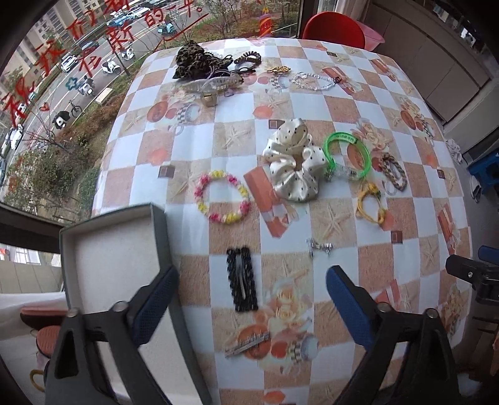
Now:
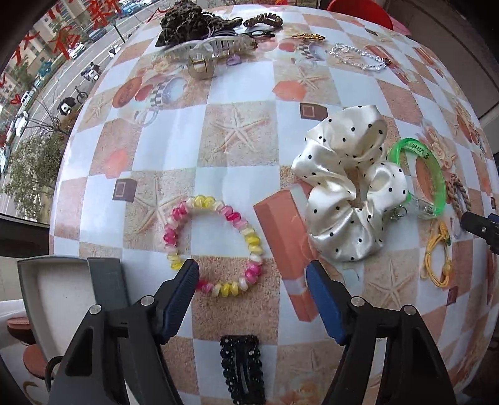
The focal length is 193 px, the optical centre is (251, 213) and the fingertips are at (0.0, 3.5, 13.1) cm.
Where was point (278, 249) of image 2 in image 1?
[257, 195]
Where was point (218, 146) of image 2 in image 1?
[222, 146]
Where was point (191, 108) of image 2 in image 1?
[204, 125]
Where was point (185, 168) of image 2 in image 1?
[204, 158]
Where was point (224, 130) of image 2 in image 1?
[225, 137]
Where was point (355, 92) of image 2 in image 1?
[305, 108]
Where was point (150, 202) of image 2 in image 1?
[184, 177]
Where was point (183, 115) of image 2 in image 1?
[200, 129]
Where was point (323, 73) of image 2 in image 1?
[285, 98]
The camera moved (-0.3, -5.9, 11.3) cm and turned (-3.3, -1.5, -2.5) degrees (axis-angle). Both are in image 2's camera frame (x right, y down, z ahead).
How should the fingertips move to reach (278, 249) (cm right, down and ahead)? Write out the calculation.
In image 1: (257, 195)
Lens distortion: small
With the camera's turn undone = (257, 195) rotated by (3.3, 1.5, 2.5) degrees = (263, 184)
Shift in y = 184 - 249 = -65 px
Pixels from centre = 184 - 213 = -29 px
Depth = (focal length * move down - pixels from centre * move ahead) / shift = (193 * (-5.9) - (-29) * 11.3) / (-65) = (-1138.7 - (-327.7)) / (-65) = -811 / (-65) = 12.5 cm
Right of the camera = (x - centre x) * depth / focal length = (278 - 251) * 12.5 / 193 = 1.7 cm
Down from the camera = (y - centre y) * depth / focal length = (249 - 213) * 12.5 / 193 = 2.3 cm
From the fingertips = (right, down, depth) - fingertips = (1.7, 2.3, 12.5) - (0.0, 3.5, 13.1) = (1.7, -1.2, -0.6) cm
If I closed now, would that point be between the fingertips? maybe
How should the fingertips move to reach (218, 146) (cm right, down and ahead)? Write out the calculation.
In image 1: (222, 146)
Lens distortion: too large to triangulate
Estimated depth ≈ 14.3 cm
Right of the camera ≈ -2.6 cm
Down from the camera ≈ -5.2 cm
From the fingertips = (right, down, depth) - fingertips = (-2.6, -5.2, 14.3) - (0.0, 3.5, 13.1) = (-2.6, -8.7, 1.2) cm
If I closed now, would that point be between the fingertips? no
